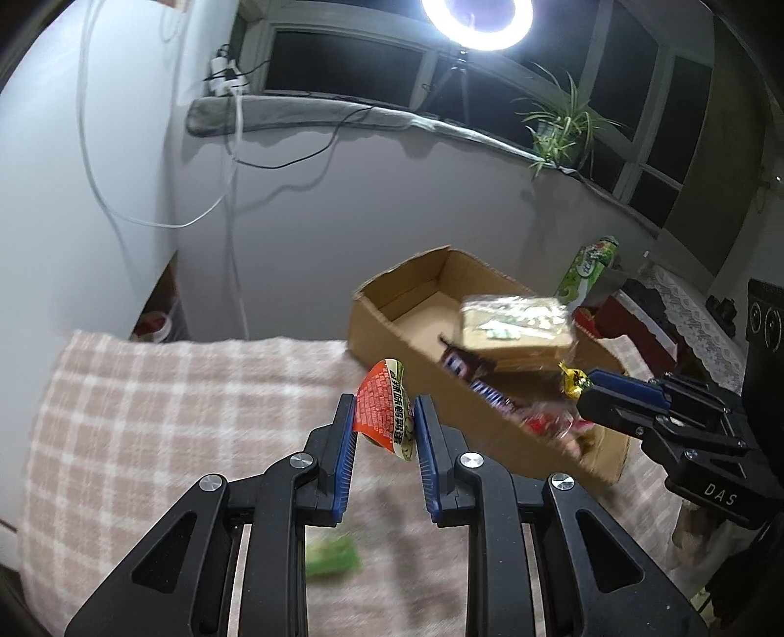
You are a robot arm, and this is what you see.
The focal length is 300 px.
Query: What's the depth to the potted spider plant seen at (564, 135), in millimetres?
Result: about 502 mm
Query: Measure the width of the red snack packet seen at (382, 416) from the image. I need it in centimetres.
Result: about 2.0 cm
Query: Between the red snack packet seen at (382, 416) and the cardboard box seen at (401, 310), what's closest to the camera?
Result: the red snack packet
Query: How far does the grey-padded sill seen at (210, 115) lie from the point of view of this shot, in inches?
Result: about 14.8 in
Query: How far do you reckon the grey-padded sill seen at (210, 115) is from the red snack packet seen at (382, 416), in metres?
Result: about 0.585 m
